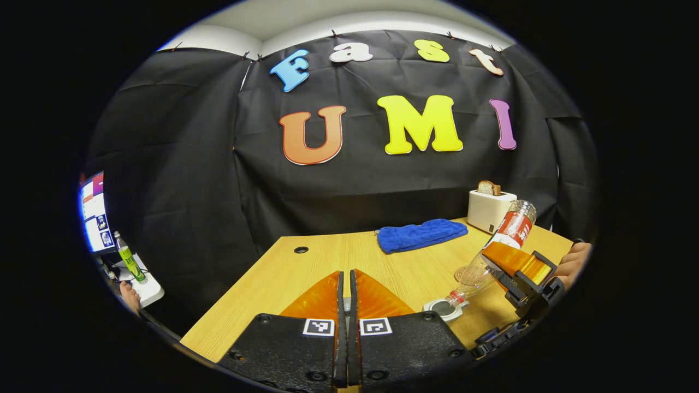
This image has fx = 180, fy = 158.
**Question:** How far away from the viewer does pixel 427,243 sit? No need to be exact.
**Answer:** 507 mm.

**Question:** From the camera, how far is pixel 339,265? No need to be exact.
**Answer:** 461 mm.

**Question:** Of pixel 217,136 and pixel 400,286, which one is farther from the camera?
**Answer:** Pixel 217,136.

